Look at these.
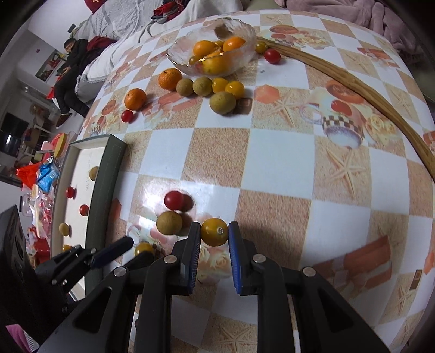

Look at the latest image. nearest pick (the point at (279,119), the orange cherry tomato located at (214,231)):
The orange cherry tomato located at (214,231)
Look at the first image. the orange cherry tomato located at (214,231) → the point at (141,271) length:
5.9 cm
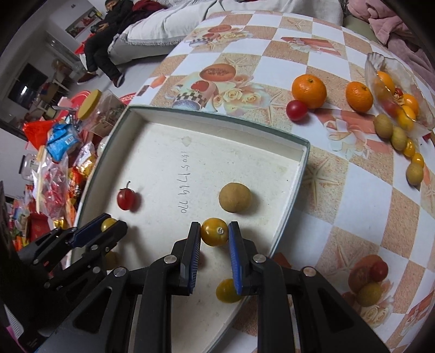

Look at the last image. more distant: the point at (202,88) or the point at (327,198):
The point at (202,88)
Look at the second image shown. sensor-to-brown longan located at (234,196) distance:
12.2 cm
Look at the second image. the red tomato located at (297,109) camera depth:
13.3 cm
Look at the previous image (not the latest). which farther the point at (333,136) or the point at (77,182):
The point at (77,182)
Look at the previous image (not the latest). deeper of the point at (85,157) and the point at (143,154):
The point at (85,157)
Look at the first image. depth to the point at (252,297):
12.4 cm
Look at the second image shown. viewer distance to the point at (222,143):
16.0 cm
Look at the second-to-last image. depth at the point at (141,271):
7.4 cm
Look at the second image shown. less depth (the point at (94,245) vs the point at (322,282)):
The point at (322,282)
